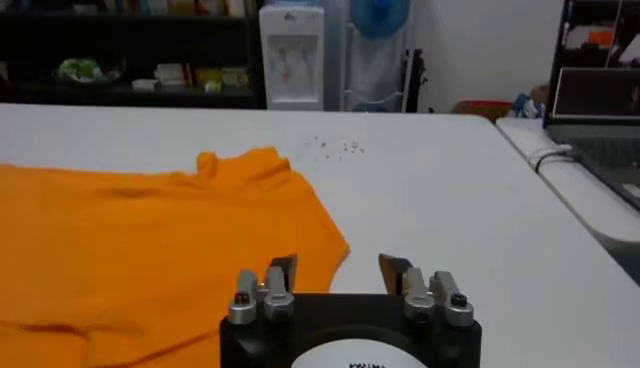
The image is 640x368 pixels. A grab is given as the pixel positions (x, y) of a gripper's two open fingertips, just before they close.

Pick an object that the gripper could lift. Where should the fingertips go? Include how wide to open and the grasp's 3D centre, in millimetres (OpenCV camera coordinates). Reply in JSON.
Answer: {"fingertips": [[186, 167], [227, 166]], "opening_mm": 62, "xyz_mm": [-181, -32, 514]}

